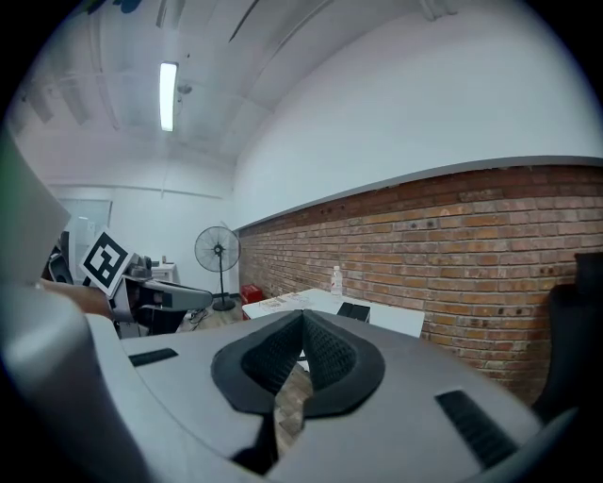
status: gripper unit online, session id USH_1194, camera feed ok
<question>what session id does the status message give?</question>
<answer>the session id is USH_1194.</answer>
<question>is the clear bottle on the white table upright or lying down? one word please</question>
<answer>upright</answer>
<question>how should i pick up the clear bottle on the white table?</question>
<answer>grip it gently around the middle and keep it upright so it doesn't get squashed or tip over.</answer>
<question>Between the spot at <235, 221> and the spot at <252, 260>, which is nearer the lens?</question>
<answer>the spot at <252, 260></answer>
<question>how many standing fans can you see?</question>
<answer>there is one standing fan.</answer>
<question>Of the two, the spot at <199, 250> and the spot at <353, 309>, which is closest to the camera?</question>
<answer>the spot at <353, 309></answer>
